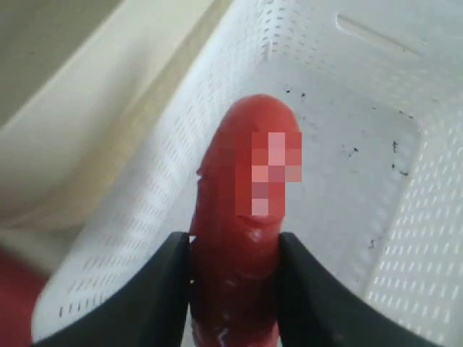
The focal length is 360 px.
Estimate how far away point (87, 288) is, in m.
0.141
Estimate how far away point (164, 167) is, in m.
0.169
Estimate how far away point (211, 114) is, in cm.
20.9
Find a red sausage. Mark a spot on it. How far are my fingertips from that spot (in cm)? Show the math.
Where the fingertips would meet: pixel (234, 259), depth ≈ 12.0 cm
Red sausage: pixel (235, 259), depth ≈ 9.4 cm
Forward = object depth − fingertip depth = 9.4 − 12.0 = -2.6 cm
Right of the fingertips ≈ 0.0 cm
Down from the fingertips ≈ -0.7 cm
Distance = √(forward² + right² + down²) = √((-2.6)² + 0.0² + (-0.7)²) = 2.7 cm
